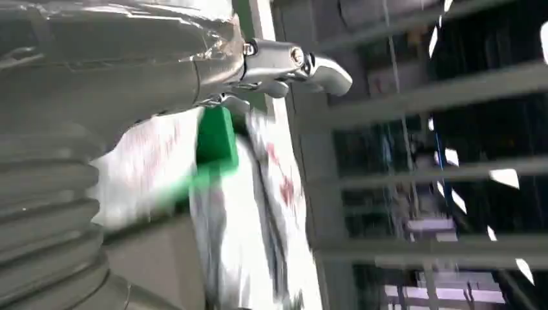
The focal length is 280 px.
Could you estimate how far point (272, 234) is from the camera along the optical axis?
0.487m

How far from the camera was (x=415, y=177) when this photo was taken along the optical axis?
2.381m

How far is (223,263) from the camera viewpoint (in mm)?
394

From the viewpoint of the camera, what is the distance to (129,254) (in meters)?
0.293
